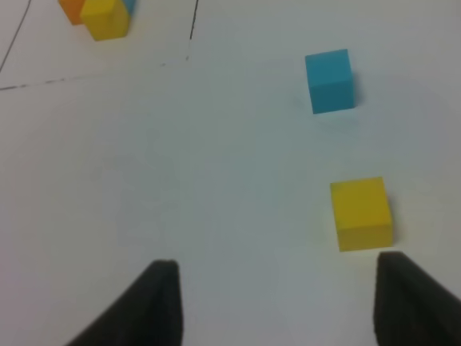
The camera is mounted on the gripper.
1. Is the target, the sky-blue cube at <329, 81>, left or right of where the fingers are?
right
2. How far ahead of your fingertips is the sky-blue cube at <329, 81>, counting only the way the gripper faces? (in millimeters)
326
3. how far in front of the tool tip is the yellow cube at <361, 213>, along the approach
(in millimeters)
213
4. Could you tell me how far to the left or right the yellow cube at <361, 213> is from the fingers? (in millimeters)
right: 75
